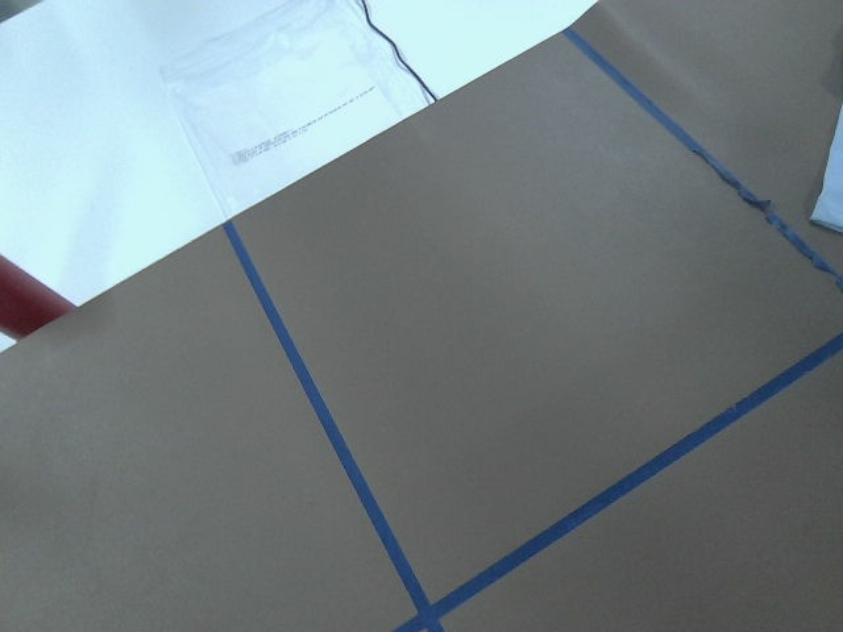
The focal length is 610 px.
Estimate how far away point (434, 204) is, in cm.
57.2
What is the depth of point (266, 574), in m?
0.456
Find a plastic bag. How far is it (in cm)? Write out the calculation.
Position in the image: (285, 92)
Endpoints: (192, 145), (380, 38)
Size in the image = √((380 - 192)² + (145 - 38)²) = 216 px
True size ≈ 28.8 cm
Distance = focal length · true size / size in the image = 610 · 28.8 / 216 = 81.3 cm
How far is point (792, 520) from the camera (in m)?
0.416
